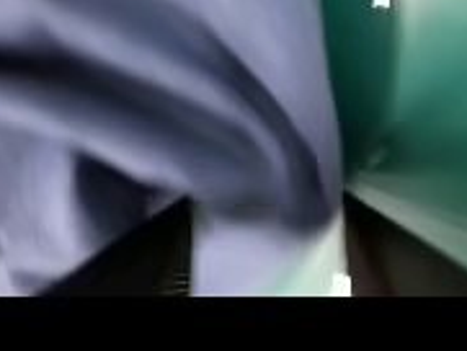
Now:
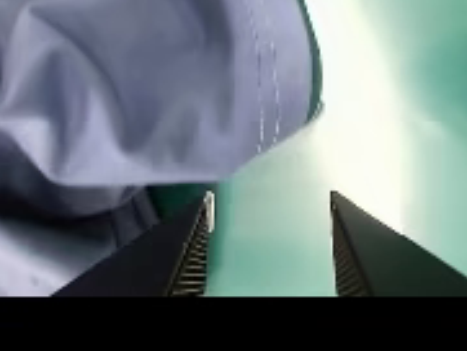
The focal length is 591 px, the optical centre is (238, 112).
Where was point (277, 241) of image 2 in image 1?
out of view
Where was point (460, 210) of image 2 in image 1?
out of view
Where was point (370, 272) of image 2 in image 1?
on the gripper
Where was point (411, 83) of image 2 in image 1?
out of view
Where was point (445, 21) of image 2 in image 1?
out of view
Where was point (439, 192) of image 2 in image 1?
out of view
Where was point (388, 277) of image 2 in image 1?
on the gripper
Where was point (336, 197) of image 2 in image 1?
on the gripper
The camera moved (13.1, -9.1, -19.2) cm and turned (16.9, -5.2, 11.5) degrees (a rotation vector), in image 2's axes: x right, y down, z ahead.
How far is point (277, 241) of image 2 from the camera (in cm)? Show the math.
Match in image 1: out of view, so can't triangulate
Estimated depth ≈ 26.4 cm
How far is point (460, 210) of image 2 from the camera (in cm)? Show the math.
Match in image 1: out of view, so can't triangulate
Estimated depth ≈ 22.0 cm
